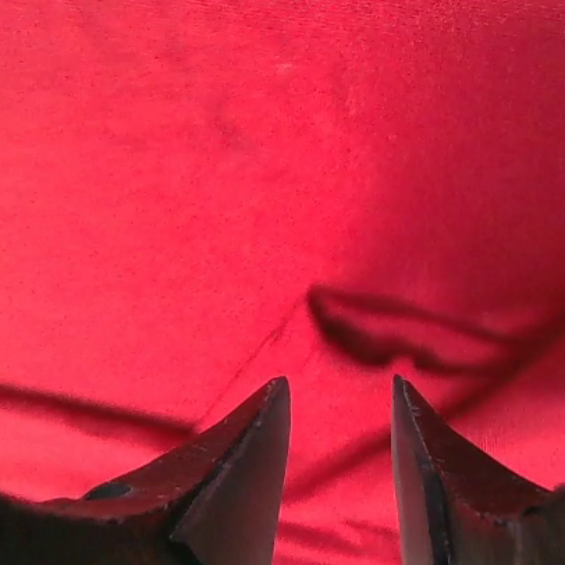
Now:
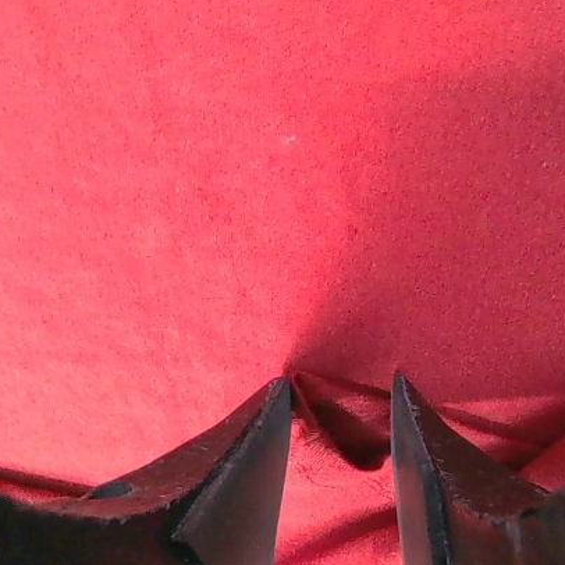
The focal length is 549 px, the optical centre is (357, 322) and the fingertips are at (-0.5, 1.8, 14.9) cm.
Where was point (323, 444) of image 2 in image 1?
[334, 358]
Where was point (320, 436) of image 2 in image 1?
[331, 350]
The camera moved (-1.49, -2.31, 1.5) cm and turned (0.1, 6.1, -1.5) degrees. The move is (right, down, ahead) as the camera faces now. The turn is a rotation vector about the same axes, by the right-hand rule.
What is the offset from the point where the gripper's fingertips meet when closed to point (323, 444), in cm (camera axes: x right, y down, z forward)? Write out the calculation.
Match in image 1: (334, 358)
Lens distortion: small
Without the rotation = (334, 358) rotated by (-0.1, -6.1, 1.5) degrees = (274, 358)
Disparity in y = 358 − 444 = -86 px
Pixels from centre = 358 − 322 = 36 px
Depth = (focal length × move down − pixels from centre × move ahead) / disparity = (549 × (-2.31) − 36 × 1.5) / (-86) = (-1268.19 − 54) / (-86) = -1322.19 / (-86) = 15.4 cm
Right of the camera = (x − centre x) × depth / focal length = (323 − 357) × 15.4 / 549 = -1.0 cm
Down from the camera = (y − centre y) × depth / focal length = (444 − 322) × 15.4 / 549 = 3.4 cm
From the fingertips = (right, down, depth) − fingertips = (-1.0, 3.4, 15.4) − (-0.5, 1.8, 14.9) = (-0.5, 1.6, 0.5) cm
Would the fingertips close on that exact spot? maybe
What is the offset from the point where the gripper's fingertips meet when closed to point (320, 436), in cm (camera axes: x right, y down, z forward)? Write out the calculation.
Match in image 1: (331, 350)
Lens distortion: small
Without the rotation = (331, 350) rotated by (-0.1, -6.1, 1.5) degrees = (271, 350)
Disparity in y = 350 − 436 = -86 px
Pixels from centre = 350 − 322 = 28 px
Depth = (focal length × move down − pixels from centre × move ahead) / disparity = (549 × (-2.31) − 28 × 1.5) / (-86) = (-1268.19 − 42) / (-86) = -1310.19 / (-86) = 15.2 cm
Right of the camera = (x − centre x) × depth / focal length = (320 − 357) × 15.2 / 549 = -1.0 cm
Down from the camera = (y − centre y) × depth / focal length = (436 − 322) × 15.2 / 549 = 3.2 cm
From the fingertips = (right, down, depth) − fingertips = (-1.0, 3.2, 15.2) − (-0.5, 1.8, 14.9) = (-0.5, 1.4, 0.3) cm
Would the fingertips close on that exact spot? maybe
